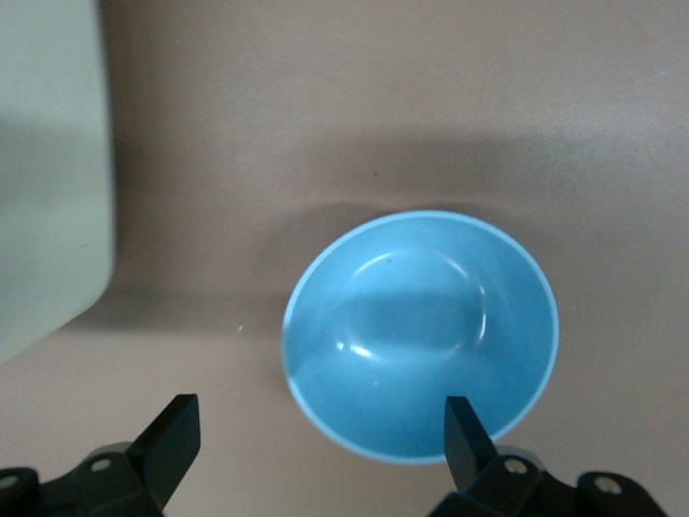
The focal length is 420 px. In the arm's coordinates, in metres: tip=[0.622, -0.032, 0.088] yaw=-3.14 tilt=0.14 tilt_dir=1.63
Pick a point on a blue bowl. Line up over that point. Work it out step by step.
Blue bowl: pixel (424, 307)
Where the gripper would land: (328, 343)
Gap right in the picture ≈ 0.056 m
Gap up in the picture ≈ 0.016 m
Picture right, in the arm's axes = (cos(yaw), sin(yaw)) = (cos(-3.14), sin(-3.14)) = (-1.000, -0.002)
Picture up, in the arm's axes = (-sin(yaw), cos(yaw)) = (0.002, -1.000)
Move = gap right * picture right + gap up * picture up = 0.056 * (-1.000, -0.002) + 0.016 * (0.002, -1.000) = (-0.056, -0.016) m
New position = tip + move = (0.622, -0.032) + (-0.056, -0.016) = (0.566, -0.048) m
Length of the move = sqrt((-0.056)^2 + (-0.016)^2) = 0.058 m
Lined up before the move (within 0.02 m)? 0.058 >= 0.02, so no
